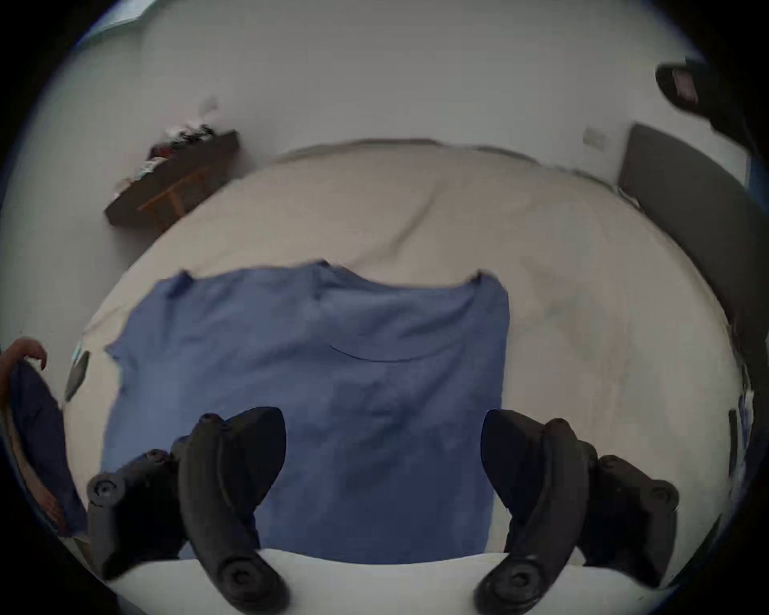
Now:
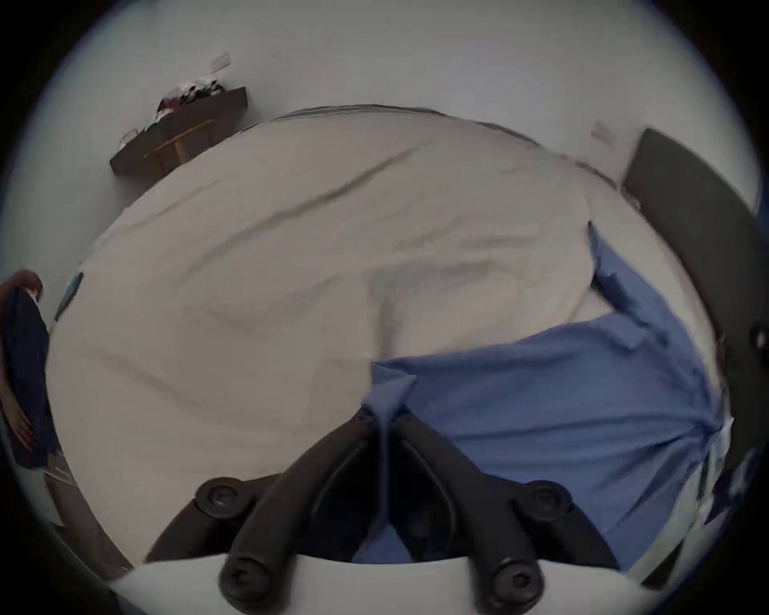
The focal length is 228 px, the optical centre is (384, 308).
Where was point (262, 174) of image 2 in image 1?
[273, 236]
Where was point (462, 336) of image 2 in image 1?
hidden
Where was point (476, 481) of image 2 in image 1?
on the gripper
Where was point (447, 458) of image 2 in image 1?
on the gripper
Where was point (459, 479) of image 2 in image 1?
on the gripper
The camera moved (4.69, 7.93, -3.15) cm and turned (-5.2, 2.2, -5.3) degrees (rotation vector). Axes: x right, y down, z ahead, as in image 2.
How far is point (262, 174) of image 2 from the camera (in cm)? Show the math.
In image 1: (273, 236)
Lens distortion: too large to triangulate
Depth by eye ≈ 28.7 cm
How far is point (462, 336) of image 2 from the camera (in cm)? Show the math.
In image 1: hidden, so can't triangulate
Depth by eye ≈ 14.2 cm
